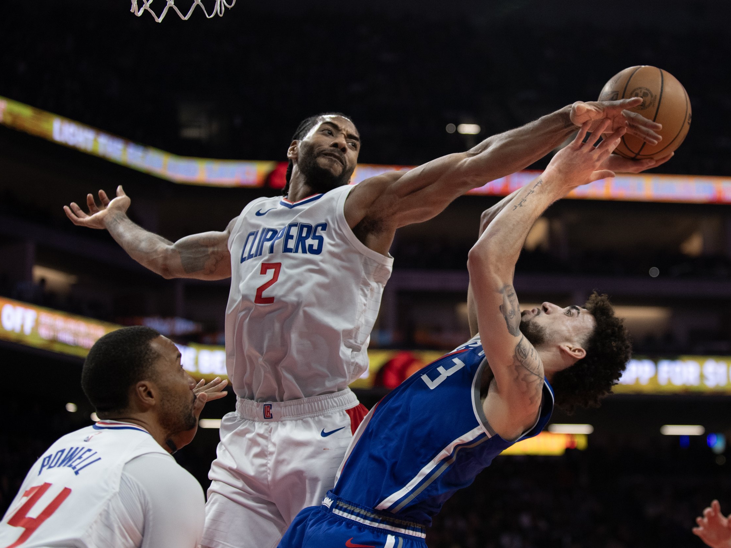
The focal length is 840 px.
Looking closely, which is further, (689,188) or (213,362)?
(689,188)

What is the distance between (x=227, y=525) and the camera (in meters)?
3.32

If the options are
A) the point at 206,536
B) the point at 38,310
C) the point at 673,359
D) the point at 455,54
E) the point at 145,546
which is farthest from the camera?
the point at 455,54

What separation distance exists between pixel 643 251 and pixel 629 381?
8.45 metres

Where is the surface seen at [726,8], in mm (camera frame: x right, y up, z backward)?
(13435, 9878, -30898)

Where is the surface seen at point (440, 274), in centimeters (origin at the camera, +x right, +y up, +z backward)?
(211, -2, -2344)

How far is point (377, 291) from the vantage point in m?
3.71

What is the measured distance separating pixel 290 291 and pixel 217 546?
1044 mm

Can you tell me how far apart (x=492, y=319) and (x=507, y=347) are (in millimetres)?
106

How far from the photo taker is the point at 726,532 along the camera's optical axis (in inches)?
155

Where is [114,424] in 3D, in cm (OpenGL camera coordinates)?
(-82, -49, -275)

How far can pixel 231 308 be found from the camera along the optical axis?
3633 mm

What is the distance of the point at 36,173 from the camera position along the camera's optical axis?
2251 centimetres

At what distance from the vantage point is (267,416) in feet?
11.4

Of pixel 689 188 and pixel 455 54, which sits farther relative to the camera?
pixel 455 54

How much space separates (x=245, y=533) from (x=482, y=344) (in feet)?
4.18

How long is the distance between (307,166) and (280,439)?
130 cm

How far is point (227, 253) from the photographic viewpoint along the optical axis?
13.7 ft

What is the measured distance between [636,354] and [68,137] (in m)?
15.1

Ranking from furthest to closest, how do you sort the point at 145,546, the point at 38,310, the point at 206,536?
1. the point at 38,310
2. the point at 206,536
3. the point at 145,546

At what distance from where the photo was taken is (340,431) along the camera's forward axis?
342 cm

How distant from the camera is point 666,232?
89.0 ft

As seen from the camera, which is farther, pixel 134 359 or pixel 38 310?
pixel 38 310
